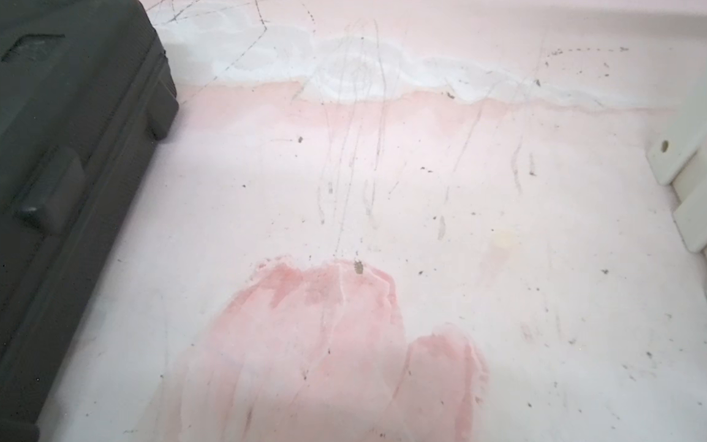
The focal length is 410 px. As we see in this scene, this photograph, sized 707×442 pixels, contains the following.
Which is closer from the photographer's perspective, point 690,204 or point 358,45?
point 690,204

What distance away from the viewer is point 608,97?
24.8cm

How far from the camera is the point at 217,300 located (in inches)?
6.96

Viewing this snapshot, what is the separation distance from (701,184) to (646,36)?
15.9 centimetres

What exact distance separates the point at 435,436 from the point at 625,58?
0.263 meters

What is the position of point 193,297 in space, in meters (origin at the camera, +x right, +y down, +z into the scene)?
(-0.068, 0.031, 0.178)

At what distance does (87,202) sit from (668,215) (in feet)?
0.846

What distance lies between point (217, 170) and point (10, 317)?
0.112 metres

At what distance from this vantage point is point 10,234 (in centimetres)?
13.4

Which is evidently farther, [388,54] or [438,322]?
[388,54]

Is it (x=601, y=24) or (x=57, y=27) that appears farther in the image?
(x=601, y=24)

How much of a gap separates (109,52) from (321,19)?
16.5 centimetres

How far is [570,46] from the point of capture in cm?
28.2

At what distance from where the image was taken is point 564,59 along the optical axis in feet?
0.895

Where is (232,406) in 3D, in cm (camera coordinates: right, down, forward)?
(-4.4, 6.4, 15.0)

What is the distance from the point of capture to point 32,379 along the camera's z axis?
14.0cm

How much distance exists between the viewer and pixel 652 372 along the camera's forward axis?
15.1 centimetres

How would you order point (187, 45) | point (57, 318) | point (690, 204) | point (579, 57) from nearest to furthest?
point (57, 318) → point (690, 204) → point (579, 57) → point (187, 45)

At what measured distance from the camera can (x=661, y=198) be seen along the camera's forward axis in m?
0.201

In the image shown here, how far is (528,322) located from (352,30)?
226 millimetres

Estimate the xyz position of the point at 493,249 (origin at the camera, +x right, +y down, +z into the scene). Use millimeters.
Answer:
(64, 12, 187)

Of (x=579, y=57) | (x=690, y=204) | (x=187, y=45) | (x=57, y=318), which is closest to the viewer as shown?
(x=57, y=318)

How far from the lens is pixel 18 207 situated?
13.7cm
